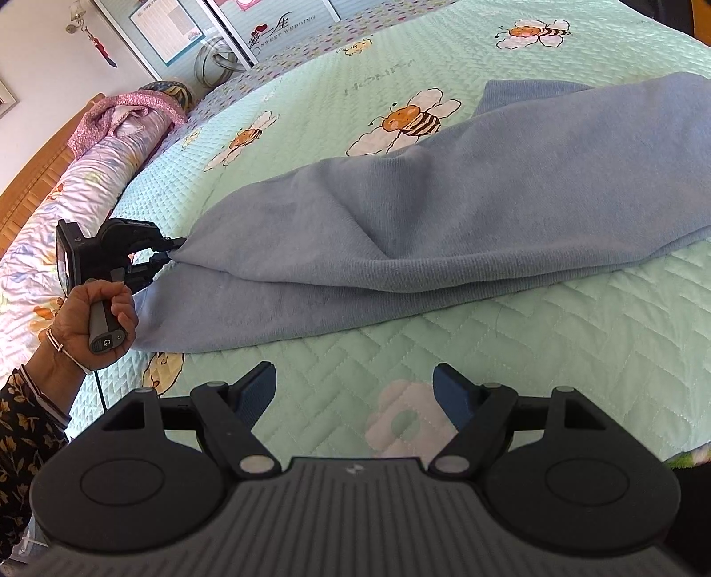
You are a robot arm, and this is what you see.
(1) Determine the additional camera distance of point <406, 47> over point <479, 280>. Answer in centimetres.
Solution: 33.5 cm
(2) In three-dimensional space, how far apart are point <285, 304> and point <352, 133> in centimetres?
Solution: 24.7 cm
(3) Find the distance between point <452, 44> and point <406, 47>. Answer in centimetres.
Solution: 11.2 cm
(4) depth from camera for point <565, 304>
Answer in centimetres.
Solution: 16.4 cm
(5) Depth check: which is nearer the camera, point <452, 44> or point <285, 304>?
Solution: point <285, 304>
